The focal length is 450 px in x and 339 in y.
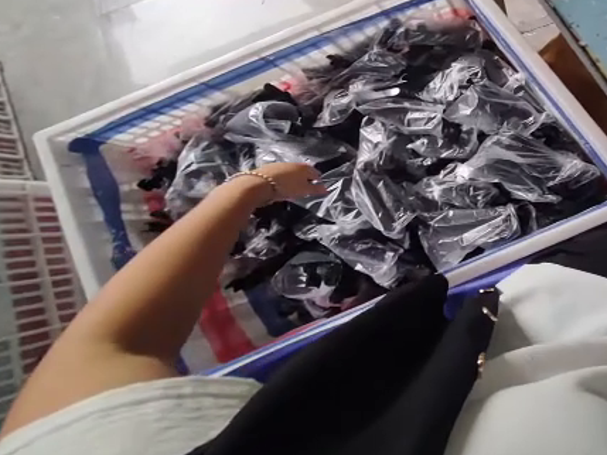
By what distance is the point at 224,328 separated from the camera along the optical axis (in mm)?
1070

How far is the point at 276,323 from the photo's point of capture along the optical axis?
3.994ft

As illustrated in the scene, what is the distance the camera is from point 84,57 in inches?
66.88

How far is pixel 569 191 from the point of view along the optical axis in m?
0.623

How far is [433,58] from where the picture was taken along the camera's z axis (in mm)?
765

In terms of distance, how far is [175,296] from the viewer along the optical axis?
0.439m

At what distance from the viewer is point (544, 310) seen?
42.5 centimetres

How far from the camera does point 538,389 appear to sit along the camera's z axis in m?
0.264
